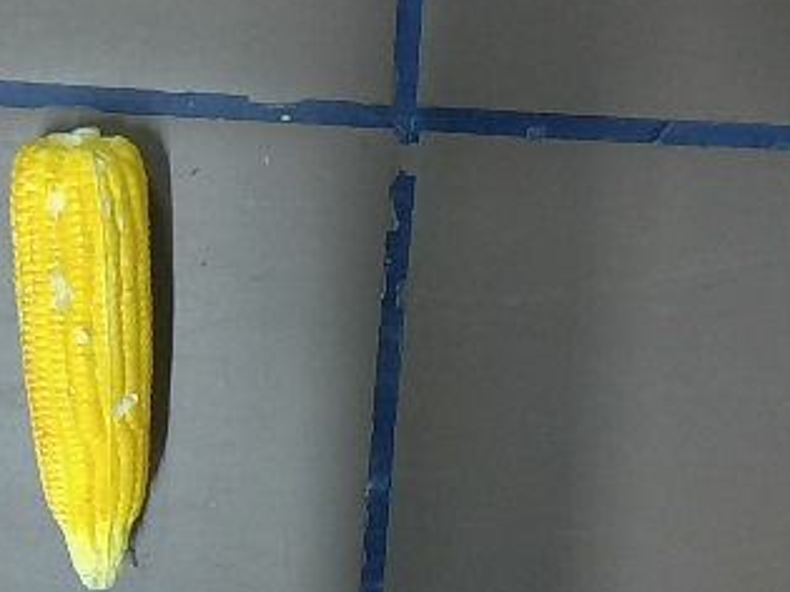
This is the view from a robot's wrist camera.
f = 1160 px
### wondering how long the corn located at (81, 232) is
In centimetres, please. Number only.
18.2

### Is the corn located at (81, 232) more than 10 cm wide, edge to edge? (Y/N)
N

